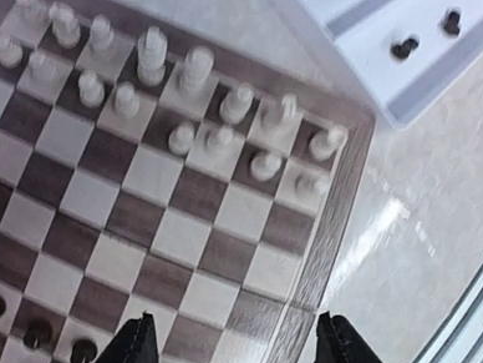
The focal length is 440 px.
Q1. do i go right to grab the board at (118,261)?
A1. no

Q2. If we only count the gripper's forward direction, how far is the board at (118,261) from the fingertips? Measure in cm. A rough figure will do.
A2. 13 cm

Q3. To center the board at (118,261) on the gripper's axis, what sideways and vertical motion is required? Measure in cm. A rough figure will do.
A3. 7 cm left, 10 cm down

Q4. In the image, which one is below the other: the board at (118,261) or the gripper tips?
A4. the gripper tips

